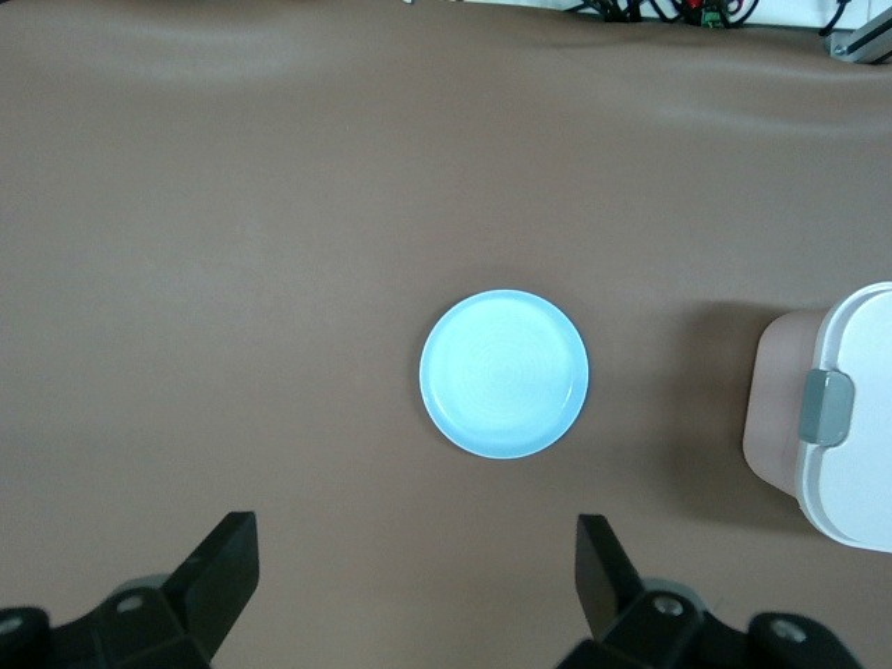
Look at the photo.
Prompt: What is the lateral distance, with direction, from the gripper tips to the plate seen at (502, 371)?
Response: 6.8 centimetres to the right to line up with the plate seen at (502, 371).

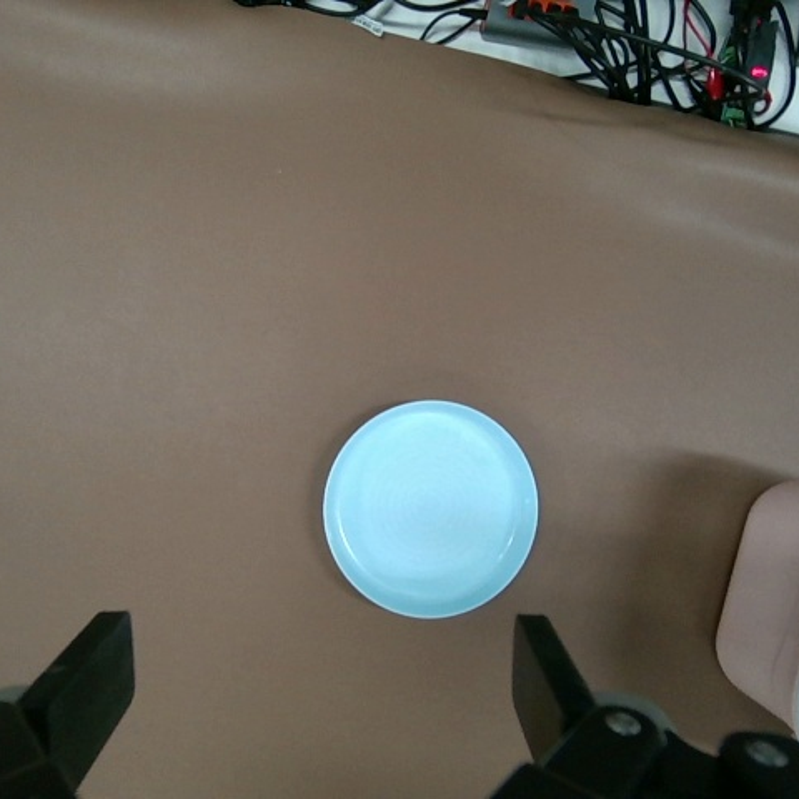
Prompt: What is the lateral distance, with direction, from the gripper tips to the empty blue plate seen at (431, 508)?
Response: 7.0 centimetres to the right to line up with the empty blue plate seen at (431, 508).

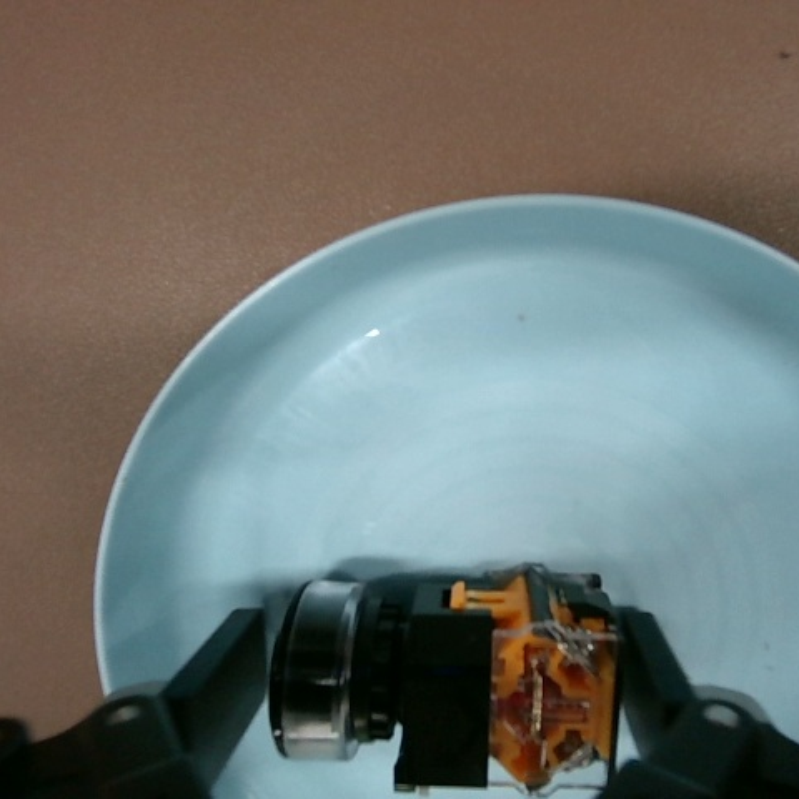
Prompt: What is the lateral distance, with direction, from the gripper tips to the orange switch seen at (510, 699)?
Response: 1.6 centimetres to the right to line up with the orange switch seen at (510, 699).

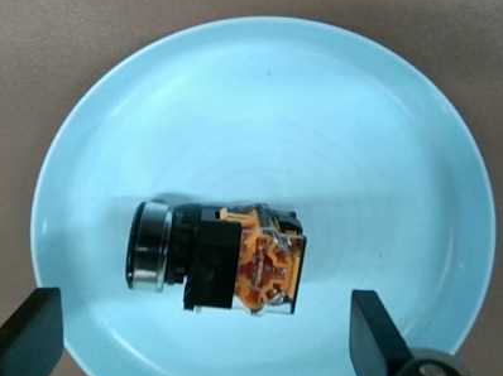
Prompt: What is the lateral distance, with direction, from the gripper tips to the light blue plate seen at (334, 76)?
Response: 4.9 centimetres to the right to line up with the light blue plate seen at (334, 76).

